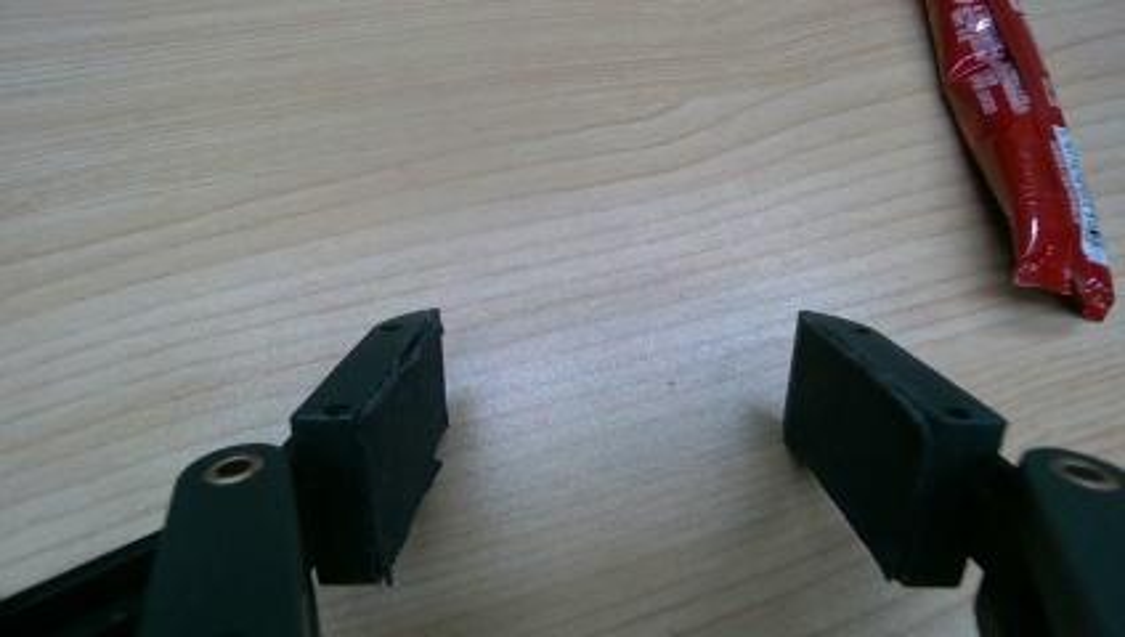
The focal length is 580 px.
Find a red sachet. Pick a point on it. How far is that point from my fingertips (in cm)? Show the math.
Where the fingertips would meet: pixel (615, 351), depth: about 11.2 cm
Red sachet: pixel (1020, 147), depth: about 13.1 cm
Forward = object depth - fingertip depth = 13.1 - 11.2 = 1.9 cm
Right of the fingertips: about 9.5 cm
Down from the fingertips: about -4.6 cm
Straight-line distance = sqrt(forward^2 + right^2 + down^2) = sqrt(1.9^2 + 9.5^2 + (-4.6)^2) = 10.7 cm
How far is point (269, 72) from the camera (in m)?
0.155
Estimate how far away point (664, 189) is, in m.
0.135
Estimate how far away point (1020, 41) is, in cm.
14.8
